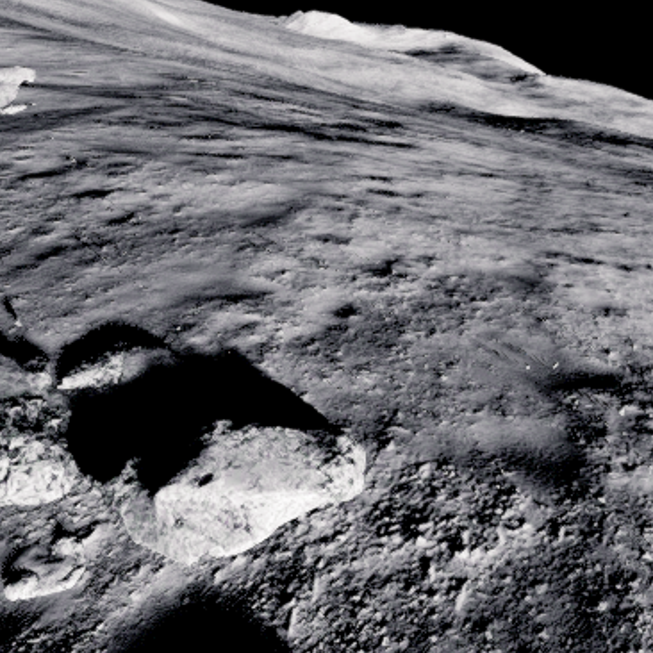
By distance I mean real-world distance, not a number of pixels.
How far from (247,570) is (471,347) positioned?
369 cm

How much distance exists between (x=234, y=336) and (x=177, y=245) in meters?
2.54

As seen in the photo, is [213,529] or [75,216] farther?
[75,216]

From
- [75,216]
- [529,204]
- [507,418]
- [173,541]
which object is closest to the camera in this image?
[173,541]

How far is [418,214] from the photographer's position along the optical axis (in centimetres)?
1032

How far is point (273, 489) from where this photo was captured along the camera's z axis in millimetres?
4106

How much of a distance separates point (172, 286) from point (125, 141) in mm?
6134

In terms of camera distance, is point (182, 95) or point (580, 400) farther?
point (182, 95)

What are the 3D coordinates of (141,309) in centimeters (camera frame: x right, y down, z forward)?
(-212, -22, 654)

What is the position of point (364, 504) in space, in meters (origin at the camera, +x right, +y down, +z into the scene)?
(0.29, 1.34, 4.51)

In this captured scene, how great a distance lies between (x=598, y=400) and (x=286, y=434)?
135 inches

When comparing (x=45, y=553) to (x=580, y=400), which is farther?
(x=580, y=400)

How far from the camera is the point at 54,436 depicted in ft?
15.6

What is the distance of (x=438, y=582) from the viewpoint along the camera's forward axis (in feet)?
13.4

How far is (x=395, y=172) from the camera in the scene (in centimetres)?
1300

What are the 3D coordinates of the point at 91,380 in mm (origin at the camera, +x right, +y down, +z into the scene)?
(-2176, 482, 5344)

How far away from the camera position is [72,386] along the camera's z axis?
5.31m

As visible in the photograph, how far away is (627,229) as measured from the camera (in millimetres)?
12951

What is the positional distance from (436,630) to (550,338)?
4197 millimetres

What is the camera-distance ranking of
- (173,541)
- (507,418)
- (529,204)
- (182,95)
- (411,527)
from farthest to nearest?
(182,95) > (529,204) > (507,418) > (411,527) > (173,541)

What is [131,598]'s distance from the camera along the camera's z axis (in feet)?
12.7

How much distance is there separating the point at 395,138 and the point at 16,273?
1355 cm

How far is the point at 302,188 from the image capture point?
34.1ft
